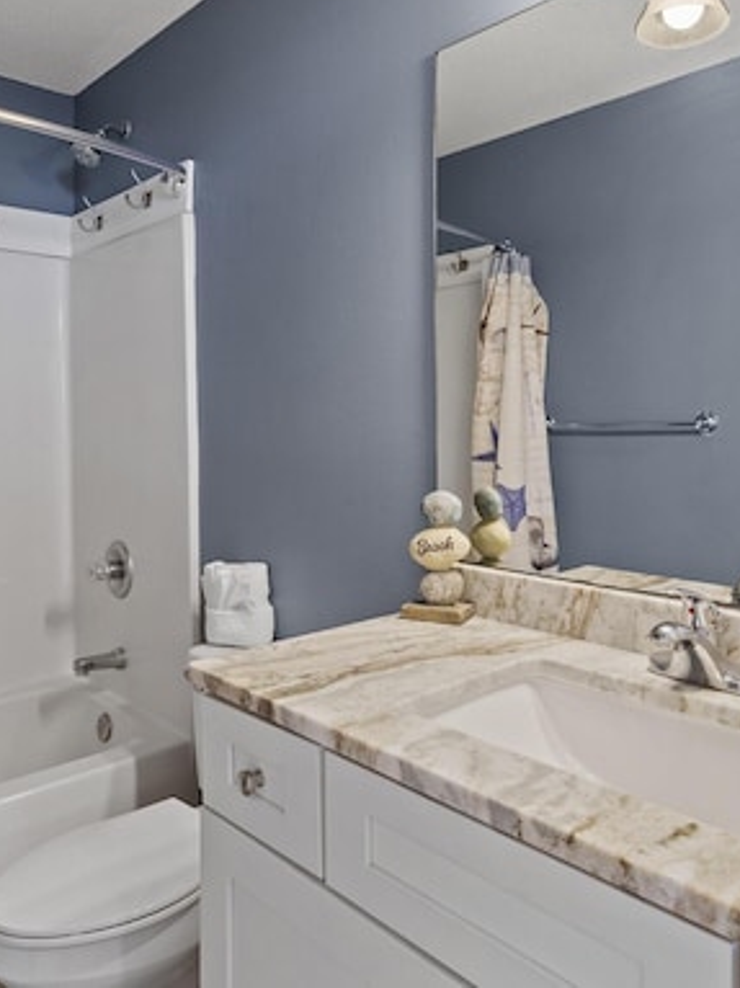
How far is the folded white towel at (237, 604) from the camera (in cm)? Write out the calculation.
Edge pixels: (237, 561), (237, 648)
Actual size ~ 20.0 cm
Apparent size = 648 - 561 = 87 px
Focal length ~ 800 px
Depth = focal length * actual size / apparent size = 800 * 20.0 / 87 = 183.9 cm
